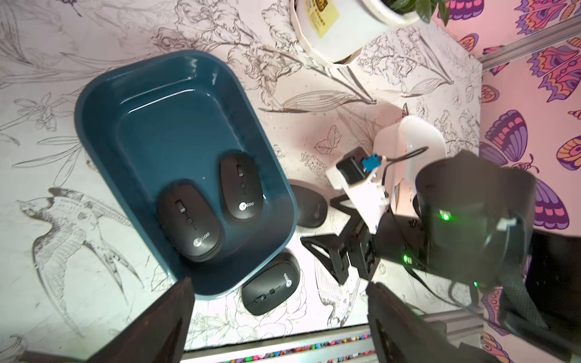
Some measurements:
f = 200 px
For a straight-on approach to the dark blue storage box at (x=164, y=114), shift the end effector 15.1 cm left and 3.8 cm up.
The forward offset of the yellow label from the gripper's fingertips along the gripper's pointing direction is 31.3 cm.
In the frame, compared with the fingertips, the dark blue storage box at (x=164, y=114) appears higher.
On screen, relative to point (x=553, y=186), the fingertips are lower.
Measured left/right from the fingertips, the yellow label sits 5.8 cm right.
